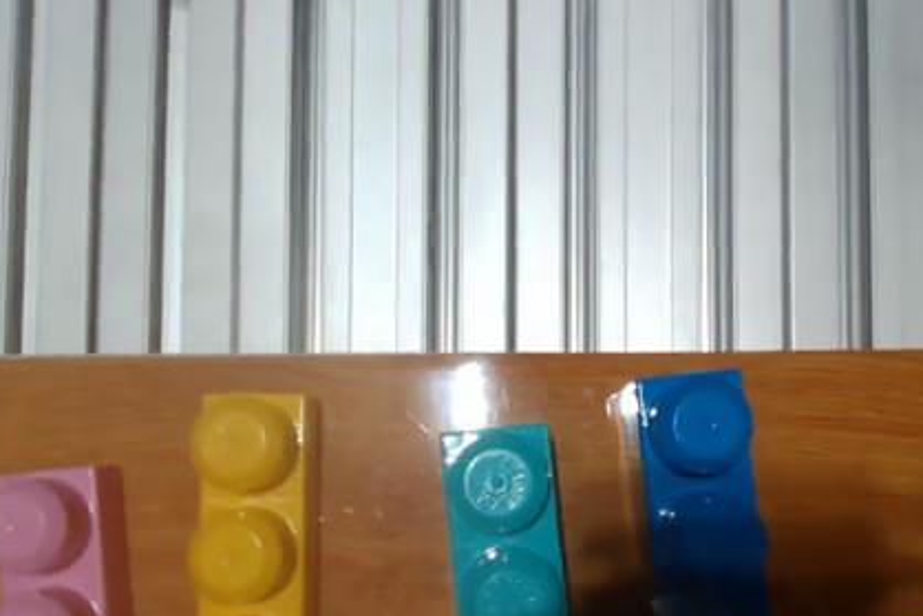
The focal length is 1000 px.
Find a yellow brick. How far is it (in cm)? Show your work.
Location: (255, 429)
Edges: (198, 594), (315, 596)
Size in pixels = √((315 − 198)² + (596 − 594)²) = 117 px
Real size ≈ 3.5 cm
Depth = focal length × real size / size in pixels = 1000 × 3.5 / 117 = 29.9 cm
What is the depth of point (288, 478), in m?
0.297
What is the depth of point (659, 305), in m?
0.324
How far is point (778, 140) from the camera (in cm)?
32.7
